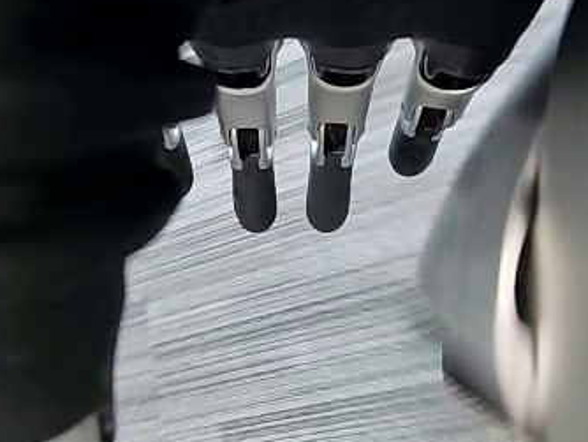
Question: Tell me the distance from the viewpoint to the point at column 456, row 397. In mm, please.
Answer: The depth is 530 mm.

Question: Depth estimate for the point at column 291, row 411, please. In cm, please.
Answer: The camera is 61.3 cm from the point at column 291, row 411.

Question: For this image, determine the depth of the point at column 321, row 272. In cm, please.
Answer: About 62.8 cm.

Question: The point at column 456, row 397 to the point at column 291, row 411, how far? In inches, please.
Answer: ~7.6 in

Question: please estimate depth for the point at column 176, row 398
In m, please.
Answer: Close to 0.689 m.

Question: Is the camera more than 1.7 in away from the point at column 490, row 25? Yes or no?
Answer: Yes.

